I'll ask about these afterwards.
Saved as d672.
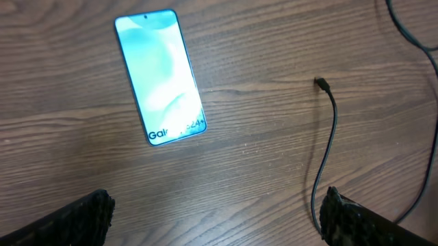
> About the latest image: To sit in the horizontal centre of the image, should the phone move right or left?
Right
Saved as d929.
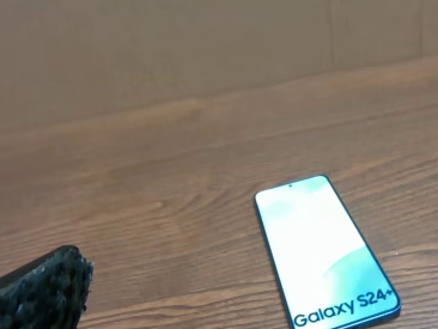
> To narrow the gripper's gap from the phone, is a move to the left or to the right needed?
Right
